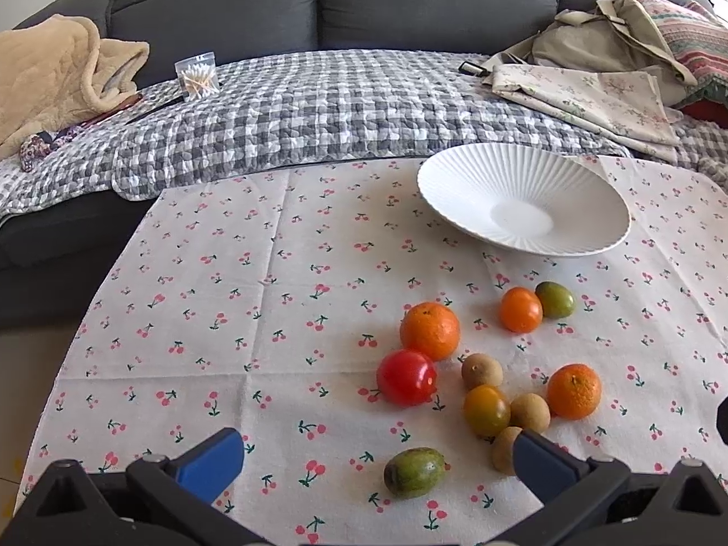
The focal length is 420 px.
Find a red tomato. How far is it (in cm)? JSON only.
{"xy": [407, 374], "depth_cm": 25.4}
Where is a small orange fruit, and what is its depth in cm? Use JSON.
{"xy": [428, 329], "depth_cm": 27.1}
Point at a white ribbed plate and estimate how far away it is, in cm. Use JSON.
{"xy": [524, 198], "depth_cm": 41.2}
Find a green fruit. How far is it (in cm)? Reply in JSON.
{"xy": [413, 471], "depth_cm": 21.8}
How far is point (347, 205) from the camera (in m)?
0.42
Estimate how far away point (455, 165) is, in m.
0.41
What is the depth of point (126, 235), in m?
0.53
